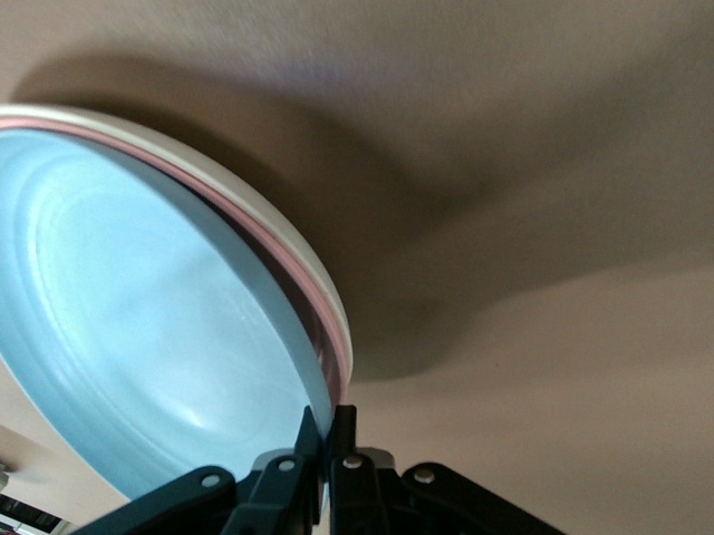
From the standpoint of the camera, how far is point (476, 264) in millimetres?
163

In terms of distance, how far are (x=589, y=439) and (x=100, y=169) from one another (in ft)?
0.842

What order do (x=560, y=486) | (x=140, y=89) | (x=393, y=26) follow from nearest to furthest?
(x=393, y=26), (x=140, y=89), (x=560, y=486)

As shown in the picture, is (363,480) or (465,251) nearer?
(363,480)

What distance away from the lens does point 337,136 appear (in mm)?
141

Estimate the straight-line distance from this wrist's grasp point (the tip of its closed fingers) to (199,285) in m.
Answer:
0.076

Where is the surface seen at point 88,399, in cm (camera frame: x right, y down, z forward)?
(-13.7, 6.6, 21.6)

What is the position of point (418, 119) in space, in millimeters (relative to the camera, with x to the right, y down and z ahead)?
(18, -45, 131)

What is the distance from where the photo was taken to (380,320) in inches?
7.89

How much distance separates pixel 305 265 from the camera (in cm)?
14.5

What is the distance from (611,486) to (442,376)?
0.445 ft

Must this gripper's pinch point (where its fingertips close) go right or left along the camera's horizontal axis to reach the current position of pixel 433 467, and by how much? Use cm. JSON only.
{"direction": "right", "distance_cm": 3.0}

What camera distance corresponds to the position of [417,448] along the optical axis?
28.0 centimetres

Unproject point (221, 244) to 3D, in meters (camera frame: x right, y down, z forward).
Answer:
(-0.041, -0.007, 0.128)

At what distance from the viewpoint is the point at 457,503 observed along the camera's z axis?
97 mm

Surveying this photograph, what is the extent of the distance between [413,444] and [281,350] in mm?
149

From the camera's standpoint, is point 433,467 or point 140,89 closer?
point 433,467

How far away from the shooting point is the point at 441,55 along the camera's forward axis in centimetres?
11.7

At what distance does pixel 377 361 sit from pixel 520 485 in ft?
0.482

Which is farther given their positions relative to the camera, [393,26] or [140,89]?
[140,89]

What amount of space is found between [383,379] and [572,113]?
162 millimetres

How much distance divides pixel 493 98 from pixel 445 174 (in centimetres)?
2.8

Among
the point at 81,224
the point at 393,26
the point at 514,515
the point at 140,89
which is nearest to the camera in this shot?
the point at 514,515

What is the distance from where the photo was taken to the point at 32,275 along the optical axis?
0.190m

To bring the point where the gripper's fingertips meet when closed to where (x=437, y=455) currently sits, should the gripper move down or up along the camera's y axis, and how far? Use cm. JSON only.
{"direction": "down", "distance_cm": 6.0}

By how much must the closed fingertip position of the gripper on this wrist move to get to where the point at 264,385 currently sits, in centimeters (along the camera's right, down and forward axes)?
(-3.0, -0.9, 2.3)

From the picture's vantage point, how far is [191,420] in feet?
0.733
